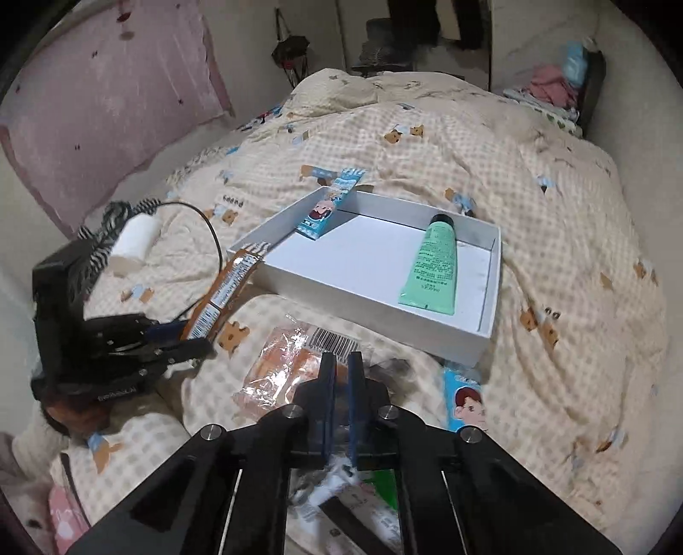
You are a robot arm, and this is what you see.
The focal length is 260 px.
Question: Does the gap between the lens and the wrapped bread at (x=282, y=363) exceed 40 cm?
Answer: No.

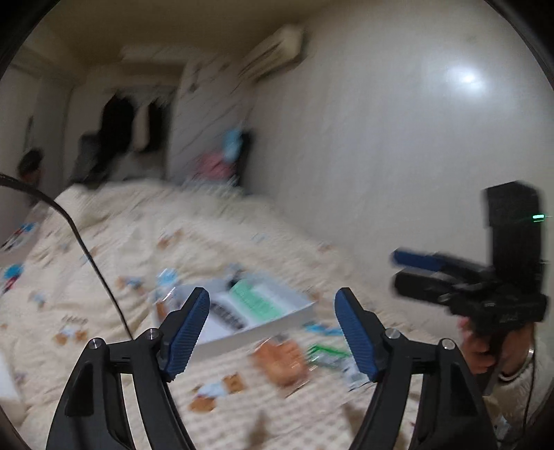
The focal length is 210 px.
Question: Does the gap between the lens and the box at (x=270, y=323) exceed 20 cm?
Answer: Yes.

